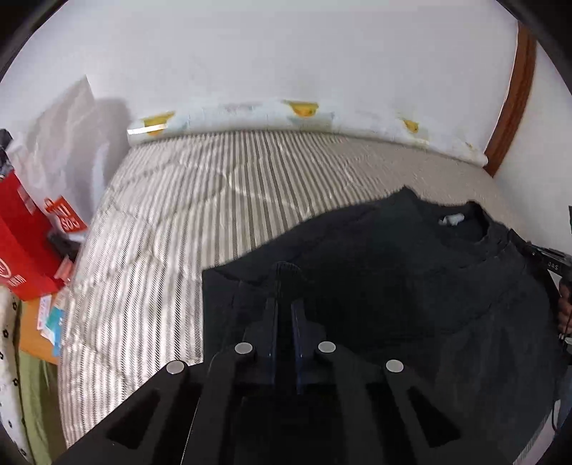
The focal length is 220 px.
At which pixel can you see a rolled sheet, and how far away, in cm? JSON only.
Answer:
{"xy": [250, 114], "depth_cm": 29.6}

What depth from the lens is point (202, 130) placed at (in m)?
0.293

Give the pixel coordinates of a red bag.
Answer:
(21, 246)

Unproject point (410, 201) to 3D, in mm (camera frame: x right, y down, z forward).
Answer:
(133, -49, 199)

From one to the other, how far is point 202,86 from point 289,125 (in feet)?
0.557

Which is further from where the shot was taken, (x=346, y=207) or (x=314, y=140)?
(x=314, y=140)

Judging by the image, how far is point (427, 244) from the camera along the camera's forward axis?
183 mm

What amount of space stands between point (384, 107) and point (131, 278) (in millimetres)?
507

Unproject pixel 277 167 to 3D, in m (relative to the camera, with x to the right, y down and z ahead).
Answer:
(-0.006, -0.099, 0.260)

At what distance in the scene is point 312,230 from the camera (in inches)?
7.14

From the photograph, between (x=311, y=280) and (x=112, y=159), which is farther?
(x=112, y=159)

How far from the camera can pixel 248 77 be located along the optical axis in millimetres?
287

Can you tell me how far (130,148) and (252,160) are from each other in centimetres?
25.0

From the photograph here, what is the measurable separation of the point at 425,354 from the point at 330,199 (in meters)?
0.180

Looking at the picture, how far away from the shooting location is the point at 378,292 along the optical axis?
155 millimetres

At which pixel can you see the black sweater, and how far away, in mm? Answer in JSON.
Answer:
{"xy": [410, 271], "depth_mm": 167}

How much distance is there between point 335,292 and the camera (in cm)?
15.1

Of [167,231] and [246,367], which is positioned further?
[167,231]

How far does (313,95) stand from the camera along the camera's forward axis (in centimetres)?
32.9

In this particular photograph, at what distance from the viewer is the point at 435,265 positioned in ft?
0.568
